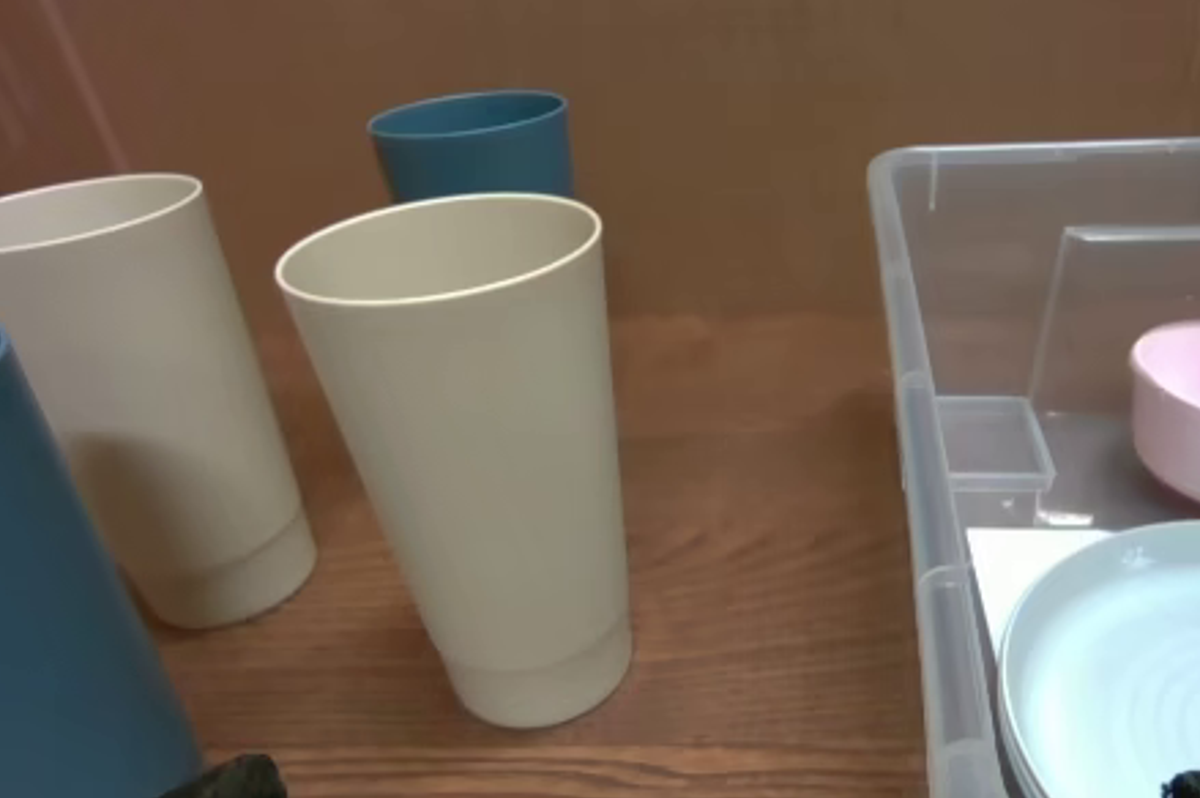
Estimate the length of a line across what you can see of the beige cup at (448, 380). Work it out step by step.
Physical span ≈ 17.2 cm
Edges: (434, 201), (474, 710)
Span in pixels = √((474 − 434)² + (710 − 201)²) = 511 px
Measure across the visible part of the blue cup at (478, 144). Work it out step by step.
Physical span ≈ 8.1 cm
Edges: (376, 148), (567, 142)
Span in pixels = √((567 − 376)² + (148 − 142)²) = 191 px
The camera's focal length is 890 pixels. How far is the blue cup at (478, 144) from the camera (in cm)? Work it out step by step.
Distance from the camera = focal length × physical span ÷ span in pixels = 890 × 8.1 ÷ 191 = 37.7 cm
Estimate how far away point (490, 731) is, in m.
0.316
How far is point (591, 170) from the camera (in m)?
0.563
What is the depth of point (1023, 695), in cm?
28.3
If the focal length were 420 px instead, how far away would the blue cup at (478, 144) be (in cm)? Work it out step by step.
Distance from the camera = focal length × physical span ÷ span in pixels = 420 × 8.1 ÷ 191 = 17.8 cm
